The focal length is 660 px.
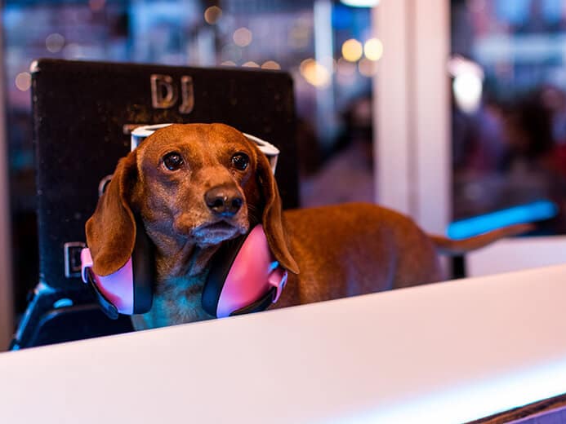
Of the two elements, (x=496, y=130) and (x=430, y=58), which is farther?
(x=496, y=130)

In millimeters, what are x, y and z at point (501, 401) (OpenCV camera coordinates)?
(261, 227, 793)

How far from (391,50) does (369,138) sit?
0.40 metres

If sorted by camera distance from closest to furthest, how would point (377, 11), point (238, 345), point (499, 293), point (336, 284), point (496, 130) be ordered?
point (238, 345)
point (499, 293)
point (336, 284)
point (377, 11)
point (496, 130)

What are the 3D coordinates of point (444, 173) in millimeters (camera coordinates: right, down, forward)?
(590, -142, 2419)

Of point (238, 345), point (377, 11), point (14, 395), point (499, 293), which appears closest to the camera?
point (14, 395)

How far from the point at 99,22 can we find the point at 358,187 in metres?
1.38

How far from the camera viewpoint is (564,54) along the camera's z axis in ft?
9.49

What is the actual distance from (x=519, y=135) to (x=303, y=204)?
1.01 metres

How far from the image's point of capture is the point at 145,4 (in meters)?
3.11

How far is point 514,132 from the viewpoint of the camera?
9.50 feet

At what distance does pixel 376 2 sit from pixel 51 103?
1.51 metres

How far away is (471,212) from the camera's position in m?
2.73

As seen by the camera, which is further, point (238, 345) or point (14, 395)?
point (238, 345)

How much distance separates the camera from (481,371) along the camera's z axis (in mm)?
789

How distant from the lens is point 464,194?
269cm

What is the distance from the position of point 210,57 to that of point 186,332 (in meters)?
2.61

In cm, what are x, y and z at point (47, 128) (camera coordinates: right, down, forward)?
(-42, -15, 118)

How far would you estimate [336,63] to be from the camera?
311cm

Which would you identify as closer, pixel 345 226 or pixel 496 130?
pixel 345 226

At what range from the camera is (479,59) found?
107 inches

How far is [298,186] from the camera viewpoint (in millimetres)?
1409

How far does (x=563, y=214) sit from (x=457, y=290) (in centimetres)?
235
